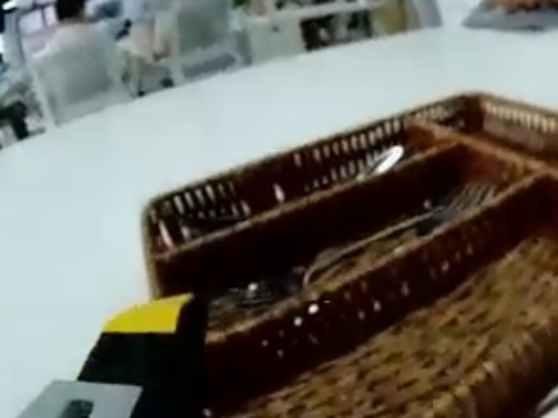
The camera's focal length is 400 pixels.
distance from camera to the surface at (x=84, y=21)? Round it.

Around 169cm.

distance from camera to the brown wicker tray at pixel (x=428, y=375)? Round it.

Around 18cm.

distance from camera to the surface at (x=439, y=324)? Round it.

Around 20cm.

